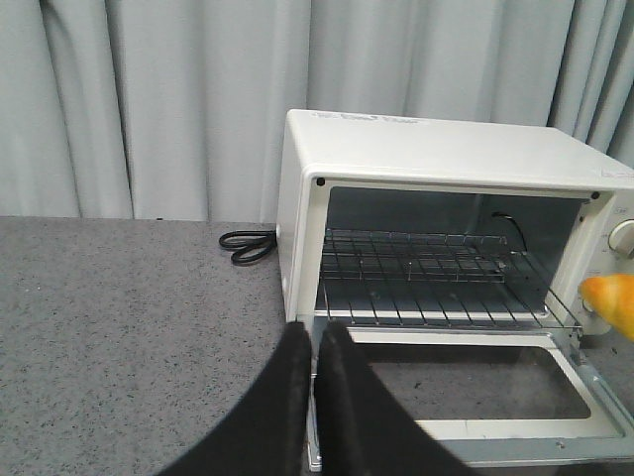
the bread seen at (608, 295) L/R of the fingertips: right
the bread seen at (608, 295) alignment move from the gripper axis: right by 25.1cm, down by 13.6cm
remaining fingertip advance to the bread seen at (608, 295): 26.8cm
